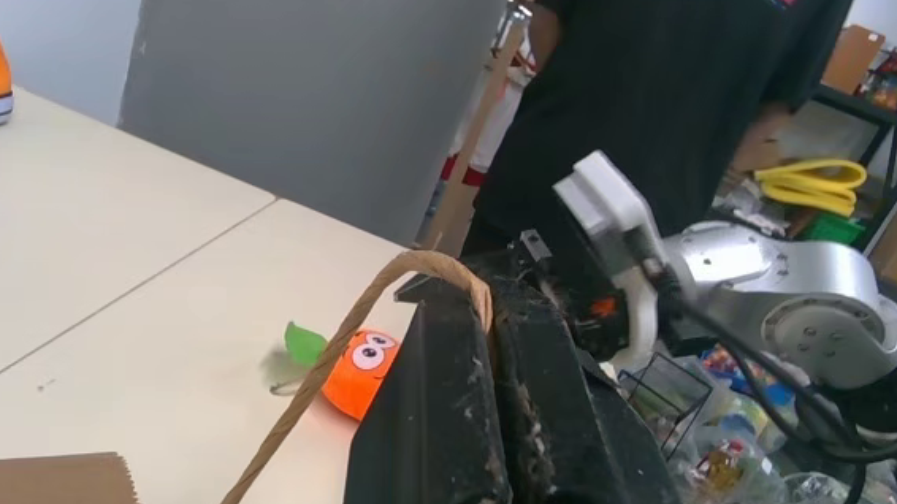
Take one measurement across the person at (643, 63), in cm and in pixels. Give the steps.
Physical size ~ 41.4 cm
Endpoints: (532, 30), (797, 109)
Apparent size = sqrt((797 - 532)**2 + (109 - 30)**2) = 277 px
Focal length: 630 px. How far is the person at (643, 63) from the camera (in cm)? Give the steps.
Depth = focal length * physical size / apparent size = 630 * 41.4 / 277 = 94.2 cm
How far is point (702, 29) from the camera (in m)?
0.875
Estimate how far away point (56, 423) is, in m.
0.305
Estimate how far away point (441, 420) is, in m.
0.061
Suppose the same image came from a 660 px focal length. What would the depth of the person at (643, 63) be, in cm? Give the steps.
Depth = focal length * physical size / apparent size = 660 * 41.4 / 277 = 98.6 cm
